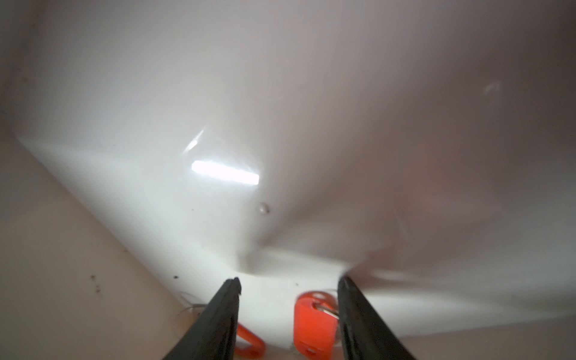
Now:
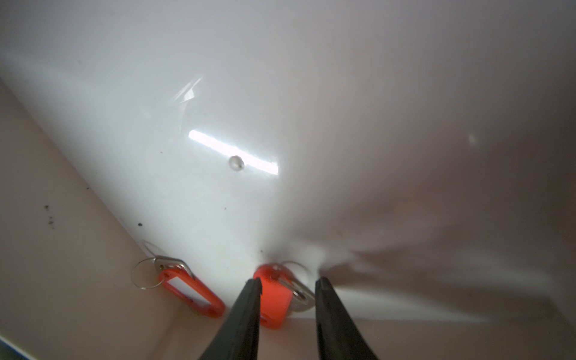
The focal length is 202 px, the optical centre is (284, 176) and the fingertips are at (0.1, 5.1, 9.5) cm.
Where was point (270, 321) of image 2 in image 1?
[319, 353]
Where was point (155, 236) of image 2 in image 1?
[191, 286]
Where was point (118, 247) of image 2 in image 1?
[157, 303]
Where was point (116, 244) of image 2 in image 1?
[155, 300]
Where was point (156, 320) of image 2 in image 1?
out of view
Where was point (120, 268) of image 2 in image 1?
[161, 324]
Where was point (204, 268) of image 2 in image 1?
[242, 310]
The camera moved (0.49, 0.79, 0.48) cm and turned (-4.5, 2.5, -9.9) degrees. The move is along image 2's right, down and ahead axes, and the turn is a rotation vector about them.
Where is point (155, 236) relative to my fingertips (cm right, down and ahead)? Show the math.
Same point in image 1: (191, 286)
Lens distortion: small, but non-square pixels can throw off triangulation
Estimated depth: about 11.3 cm
Right of the camera: about -7.2 cm
Down from the camera: about 3.1 cm
From the fingertips = (right, down, depth) - fingertips = (-7.2, 3.1, 11.3) - (0.1, 5.1, 9.5) = (-7.3, -2.0, 1.8) cm
Would closing now pinch that exact spot? no
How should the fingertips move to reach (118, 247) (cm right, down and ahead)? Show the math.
Same point in image 1: (157, 303)
Lens distortion: small, but non-square pixels can throw off triangulation
Estimated depth: about 11.4 cm
Right of the camera: about -9.4 cm
Down from the camera: about 3.8 cm
From the fingertips = (right, down, depth) - fingertips = (-9.4, 3.8, 11.4) - (0.1, 5.1, 9.5) = (-9.5, -1.3, 1.9) cm
Would closing now pinch that exact spot? no
